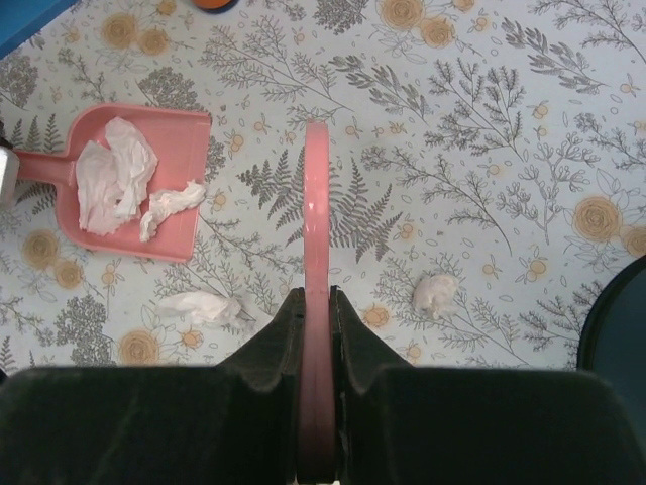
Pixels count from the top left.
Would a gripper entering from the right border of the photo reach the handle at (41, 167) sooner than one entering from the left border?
no

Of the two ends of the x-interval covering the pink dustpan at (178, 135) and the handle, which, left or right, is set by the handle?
left

